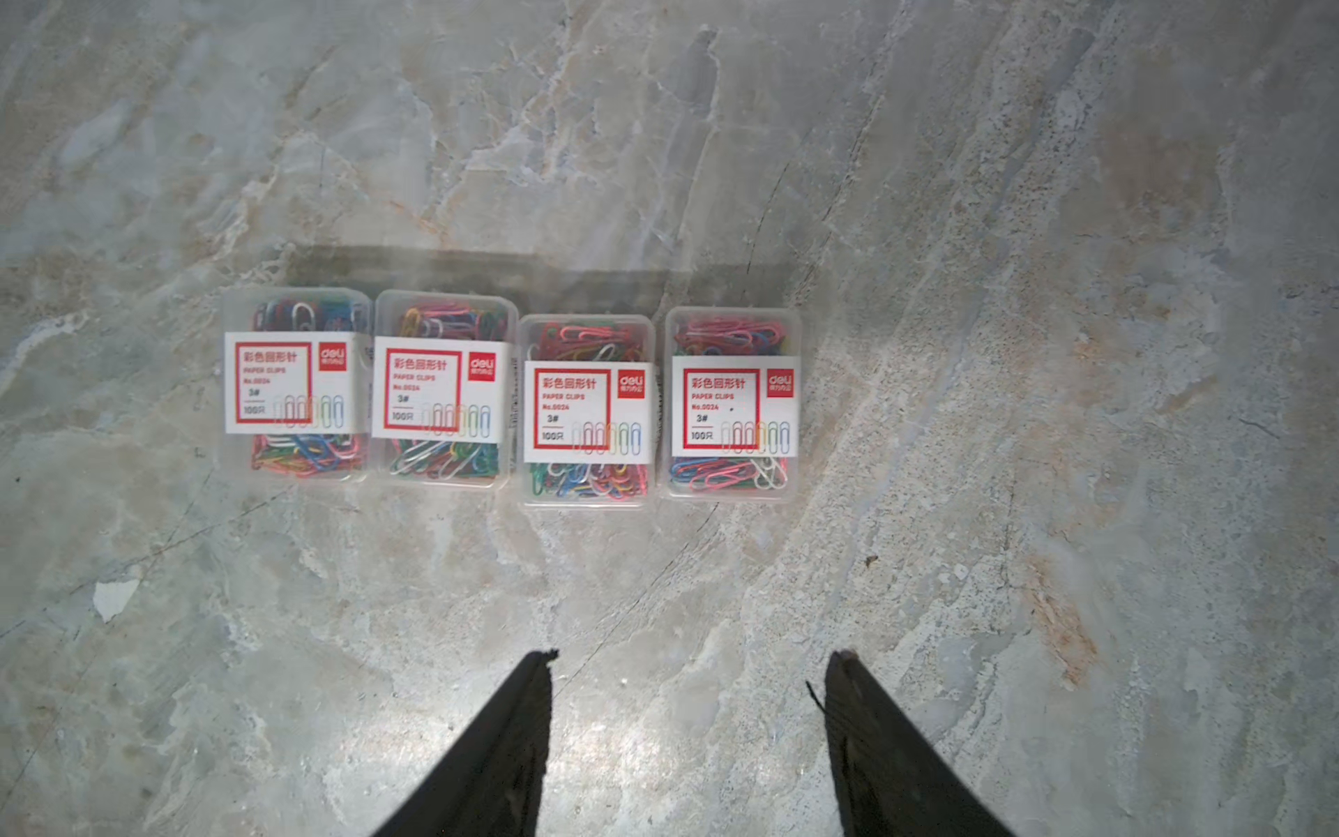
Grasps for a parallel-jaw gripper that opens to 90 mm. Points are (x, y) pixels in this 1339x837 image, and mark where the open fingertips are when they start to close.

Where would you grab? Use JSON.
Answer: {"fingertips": [[525, 522], [534, 288]]}

